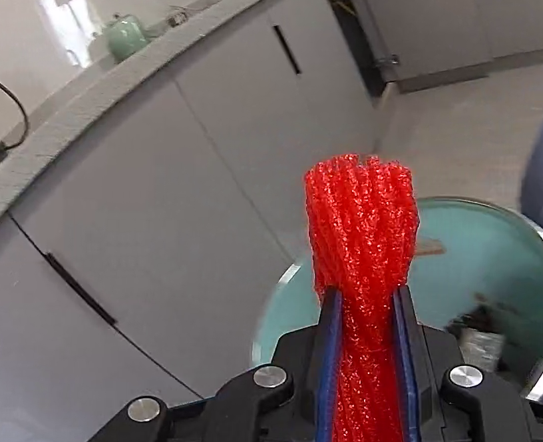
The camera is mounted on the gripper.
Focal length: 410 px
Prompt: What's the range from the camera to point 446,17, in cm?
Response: Approximately 150.1 cm.

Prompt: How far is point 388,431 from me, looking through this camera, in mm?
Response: Maybe 95 mm.

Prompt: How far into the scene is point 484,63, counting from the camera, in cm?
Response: Somewhere near 157.5 cm.

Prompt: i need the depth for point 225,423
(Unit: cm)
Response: That's 6.6 cm.

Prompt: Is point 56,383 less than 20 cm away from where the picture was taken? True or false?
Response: false

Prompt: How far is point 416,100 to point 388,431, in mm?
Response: Roughly 1863 mm in a straight line.

